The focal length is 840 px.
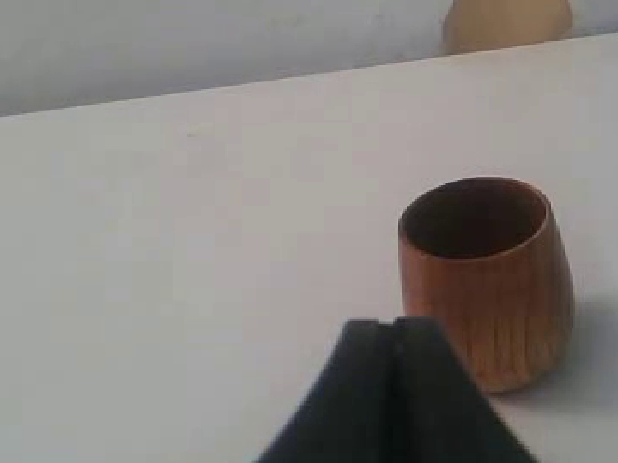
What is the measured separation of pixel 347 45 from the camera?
72.5cm

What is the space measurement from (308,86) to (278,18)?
7.2 cm

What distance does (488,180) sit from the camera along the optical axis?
365 millimetres

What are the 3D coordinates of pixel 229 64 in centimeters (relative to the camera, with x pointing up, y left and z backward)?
(15.1, 7.2, -75.9)

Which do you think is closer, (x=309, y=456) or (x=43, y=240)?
(x=309, y=456)

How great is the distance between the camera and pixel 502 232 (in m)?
0.369

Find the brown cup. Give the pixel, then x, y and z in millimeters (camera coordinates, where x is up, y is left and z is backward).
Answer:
(488, 276), at (-17, -68, -321)

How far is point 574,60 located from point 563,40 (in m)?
0.045

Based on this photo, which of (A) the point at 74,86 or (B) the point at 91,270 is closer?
(B) the point at 91,270

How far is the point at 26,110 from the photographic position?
0.833 m

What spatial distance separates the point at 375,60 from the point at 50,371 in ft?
1.305

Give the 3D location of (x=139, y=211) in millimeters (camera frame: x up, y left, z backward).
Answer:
(14, 113, -579)

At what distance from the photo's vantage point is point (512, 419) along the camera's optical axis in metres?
0.347

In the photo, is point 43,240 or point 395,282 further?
point 43,240

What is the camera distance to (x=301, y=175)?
1.880 feet

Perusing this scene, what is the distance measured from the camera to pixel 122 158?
0.658 m

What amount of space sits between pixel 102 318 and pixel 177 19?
1.154ft

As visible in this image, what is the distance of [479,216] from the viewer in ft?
1.220
